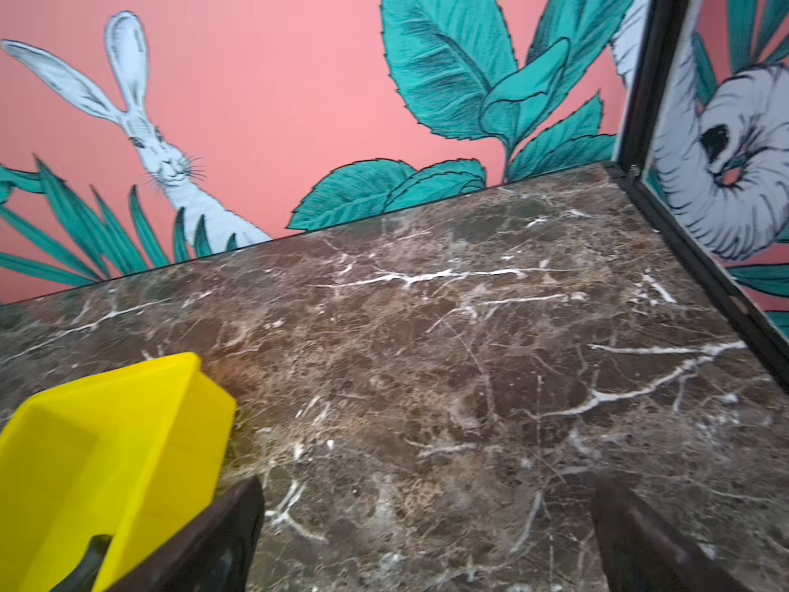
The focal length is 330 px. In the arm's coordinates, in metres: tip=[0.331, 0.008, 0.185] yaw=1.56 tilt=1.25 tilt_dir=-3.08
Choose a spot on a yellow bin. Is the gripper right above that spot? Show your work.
Yellow bin: pixel (104, 457)
Spot straight below the gripper: (482, 581)
Offset right in the image ~ -0.356 m
Offset up in the image ~ 0.092 m
Image right, in the arm's axes = (cos(yaw), sin(yaw)) = (cos(1.56), sin(1.56)) = (0.011, 1.000)
Image up, in the arm's axes = (-sin(yaw), cos(yaw)) = (-1.000, 0.011)
Move = offset right * image right + offset up * image up = -0.356 * (0.011, 1.000) + 0.092 * (-1.000, 0.011) = (-0.096, -0.355) m
New position = tip + move = (0.331, 0.008) + (-0.096, -0.355) = (0.235, -0.347) m
Distance to move = sqrt((-0.096)**2 + (-0.355)**2) = 0.368 m
Lined up (within 0.02 m)? 0.368 >= 0.02, so no
